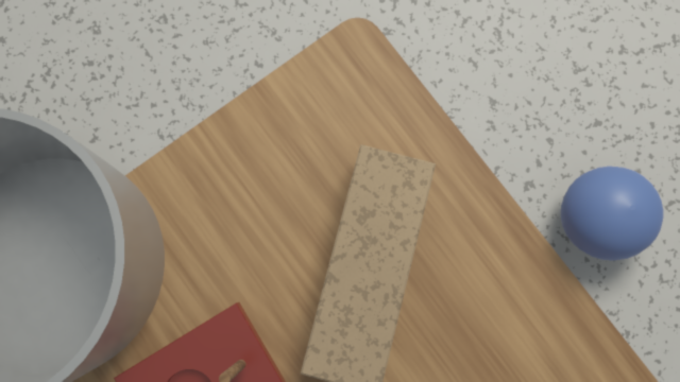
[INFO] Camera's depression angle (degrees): 82
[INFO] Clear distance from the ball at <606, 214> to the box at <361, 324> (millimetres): 62
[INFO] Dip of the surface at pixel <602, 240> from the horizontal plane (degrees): 52
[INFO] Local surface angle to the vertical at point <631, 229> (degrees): 65
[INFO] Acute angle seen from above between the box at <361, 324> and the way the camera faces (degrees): 14
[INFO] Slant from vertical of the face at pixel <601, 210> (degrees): 56
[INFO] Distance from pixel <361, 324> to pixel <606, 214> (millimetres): 113
